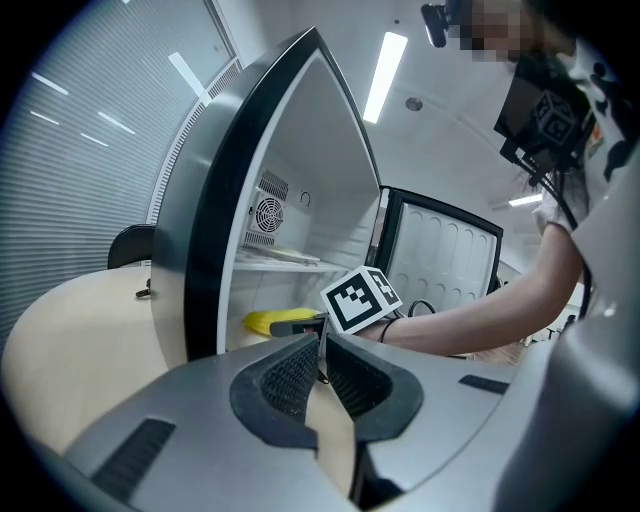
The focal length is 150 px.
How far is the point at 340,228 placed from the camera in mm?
440

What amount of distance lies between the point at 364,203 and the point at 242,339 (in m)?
0.436

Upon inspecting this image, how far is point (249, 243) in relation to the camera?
31.5 cm

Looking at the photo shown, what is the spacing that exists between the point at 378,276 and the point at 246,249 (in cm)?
24.6

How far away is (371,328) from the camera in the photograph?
0.611ft

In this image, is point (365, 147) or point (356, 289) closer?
point (356, 289)

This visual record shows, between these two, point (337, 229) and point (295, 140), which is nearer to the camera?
point (295, 140)

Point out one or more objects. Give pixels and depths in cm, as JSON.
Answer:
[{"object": "corn", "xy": [262, 321], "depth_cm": 26.6}]

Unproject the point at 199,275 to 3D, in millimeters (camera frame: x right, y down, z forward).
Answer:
(-67, 10, 70)

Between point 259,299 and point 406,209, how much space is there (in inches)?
18.39

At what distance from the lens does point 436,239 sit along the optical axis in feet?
1.184

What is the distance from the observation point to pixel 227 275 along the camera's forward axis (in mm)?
85

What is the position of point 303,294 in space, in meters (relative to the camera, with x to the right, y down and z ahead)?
(-0.057, 0.123, 0.481)

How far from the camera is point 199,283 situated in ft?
0.232

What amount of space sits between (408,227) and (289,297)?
41.3cm

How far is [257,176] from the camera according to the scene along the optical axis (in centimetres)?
29.0

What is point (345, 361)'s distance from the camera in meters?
0.082

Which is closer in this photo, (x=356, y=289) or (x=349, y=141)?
(x=356, y=289)
